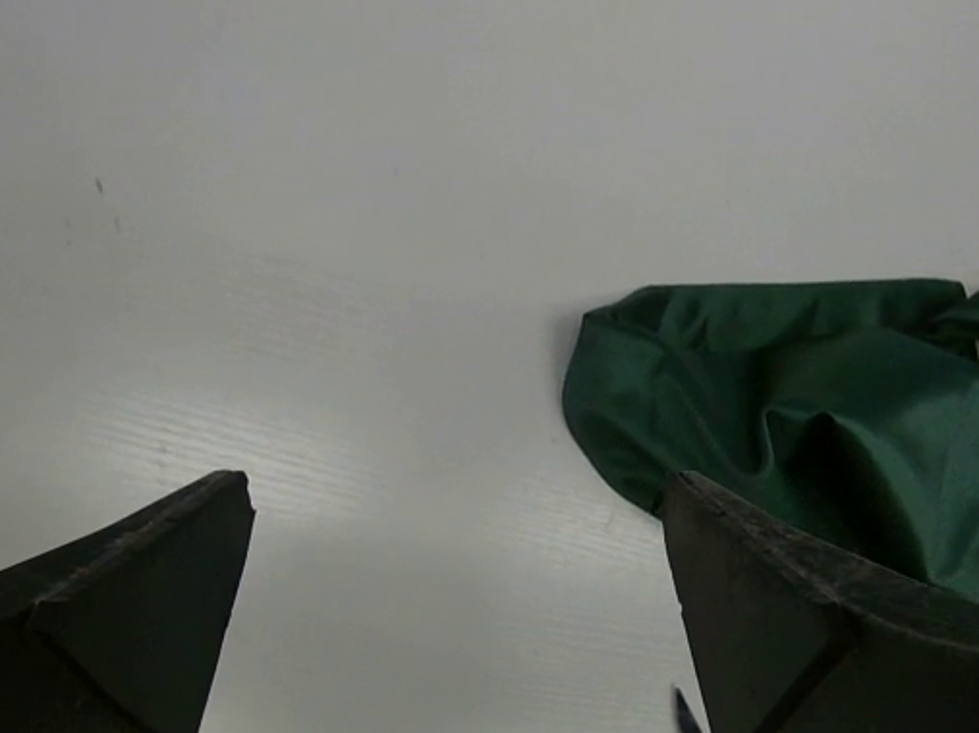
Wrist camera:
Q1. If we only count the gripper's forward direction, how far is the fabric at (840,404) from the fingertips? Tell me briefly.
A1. Close to 0.122 metres.

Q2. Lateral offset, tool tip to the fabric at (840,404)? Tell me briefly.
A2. Close to 0.160 metres right.

